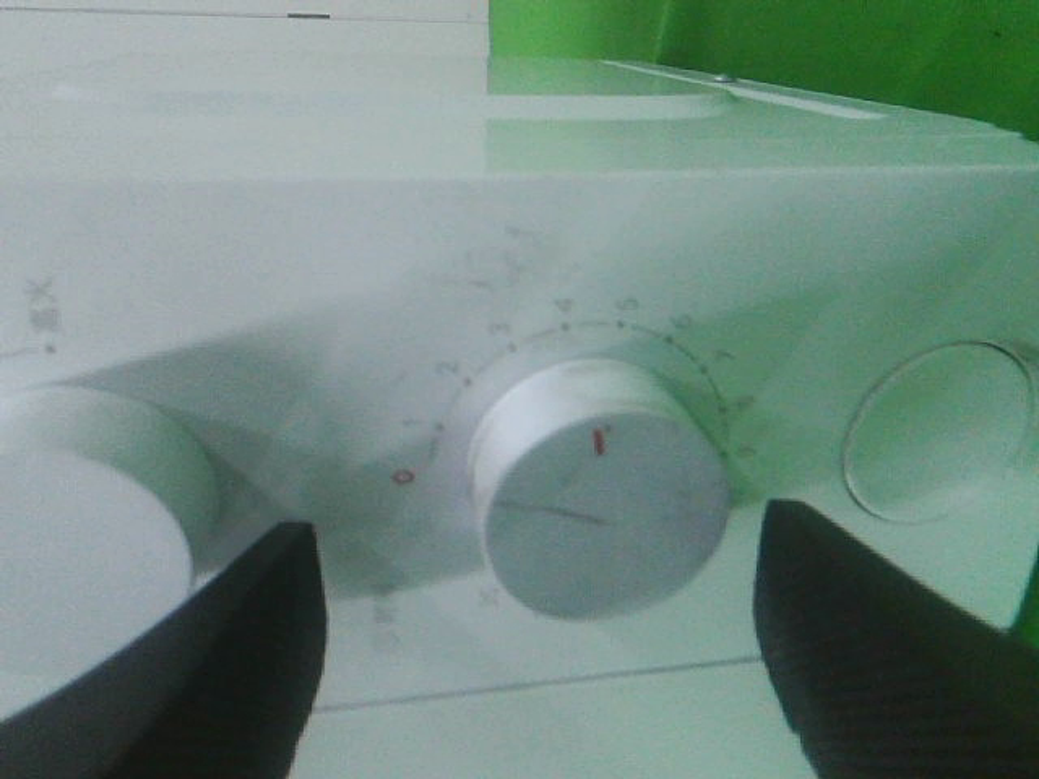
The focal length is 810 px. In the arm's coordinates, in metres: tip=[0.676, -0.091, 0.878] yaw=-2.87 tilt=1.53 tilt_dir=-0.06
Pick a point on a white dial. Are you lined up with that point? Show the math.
White dial: at (599, 489)
Spot straight below the gripper: (552, 570)
Gap right in the picture: about 0.011 m
Gap up in the picture: about 0.014 m
Picture right, in the arm's axes = (cos(yaw), sin(yaw)) = (cos(-2.87), sin(-2.87)) = (-0.963, -0.268)
Picture up, in the arm's axes = (-sin(yaw), cos(yaw)) = (0.268, -0.963)
Move = gap right * picture right + gap up * picture up = 0.011 * (-0.963, -0.268) + 0.014 * (0.268, -0.963) = (-0.007, -0.016) m
Goal = tip + move = (0.676, -0.091) + (-0.007, -0.016) = (0.669, -0.107) m
Length of the move = sqrt((-0.007)^2 + (-0.016)^2) = 0.017 m
Lined up (within 0.02 m)? 0.017 < 0.02, so yes
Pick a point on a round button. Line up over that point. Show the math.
Round button: at (940, 429)
Spot straight below the gripper: (552, 570)
Gap right in the picture: about -0.005 m, after correcting for the viewing angle (in raw pixels, the point is right of the landing spot)
Gap up in the picture: about 0.021 m
Picture right, in the arm's axes = (cos(yaw), sin(yaw)) = (cos(-2.87), sin(-2.87)) = (-0.963, -0.268)
Picture up, in the arm's axes = (-sin(yaw), cos(yaw)) = (0.268, -0.963)
Move = gap right * picture right + gap up * picture up = -0.005 * (-0.963, -0.268) + 0.021 * (0.268, -0.963) = (0.010, -0.019) m
Goal = tip + move = (0.676, -0.091) + (0.010, -0.019) = (0.686, -0.110) m
Length of the move = sqrt(0.010^2 + (-0.019)^2) = 0.021 m
Lined up before the move (within 0.02 m)? 0.021 >= 0.02, so no
